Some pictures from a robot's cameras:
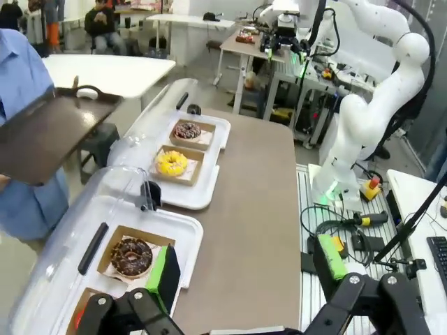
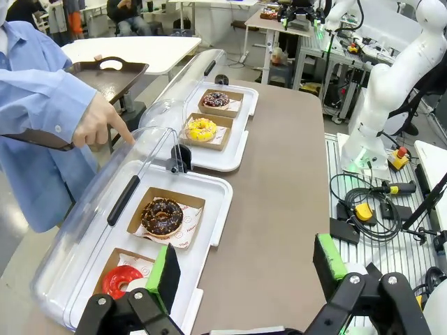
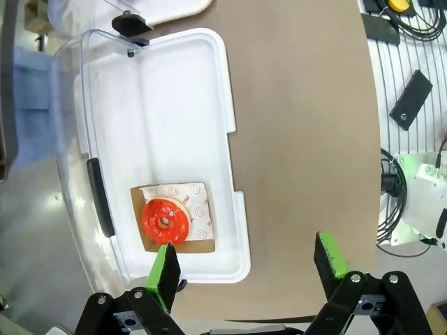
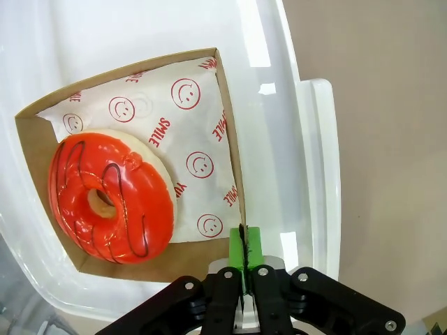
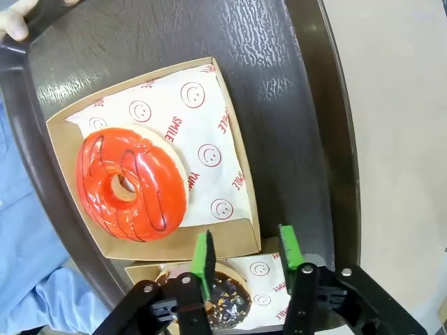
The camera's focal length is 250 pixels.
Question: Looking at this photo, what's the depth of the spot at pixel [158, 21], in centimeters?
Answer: 17cm.

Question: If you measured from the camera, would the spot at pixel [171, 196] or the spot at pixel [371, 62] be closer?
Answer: The spot at pixel [171, 196].

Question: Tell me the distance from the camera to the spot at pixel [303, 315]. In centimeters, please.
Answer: 7cm.

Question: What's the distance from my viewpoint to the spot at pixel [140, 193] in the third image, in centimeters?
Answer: 45cm.

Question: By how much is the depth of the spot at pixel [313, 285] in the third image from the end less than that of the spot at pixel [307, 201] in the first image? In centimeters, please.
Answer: 49cm.

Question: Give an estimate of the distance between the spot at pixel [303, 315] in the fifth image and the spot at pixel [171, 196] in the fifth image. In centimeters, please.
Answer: 11cm.

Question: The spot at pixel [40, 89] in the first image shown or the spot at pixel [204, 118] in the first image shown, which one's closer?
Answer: The spot at pixel [40, 89] in the first image shown.

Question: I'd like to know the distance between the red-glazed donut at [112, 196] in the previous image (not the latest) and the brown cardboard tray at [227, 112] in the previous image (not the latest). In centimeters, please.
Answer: 8cm.

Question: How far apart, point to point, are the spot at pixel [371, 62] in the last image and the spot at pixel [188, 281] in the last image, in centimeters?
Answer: 38cm.

